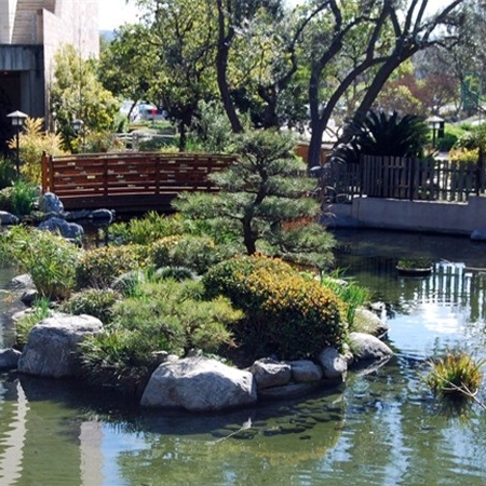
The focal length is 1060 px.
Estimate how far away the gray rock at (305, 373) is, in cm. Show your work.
Edge pixels: (290, 371), (322, 371)
Physical size ≈ 32.3 cm
Size in pixels = 322 − 290 = 32 px
Depth = focal length × physical size ÷ size in pixels = 1060 × 32.3 ÷ 32 = 1069.9 cm
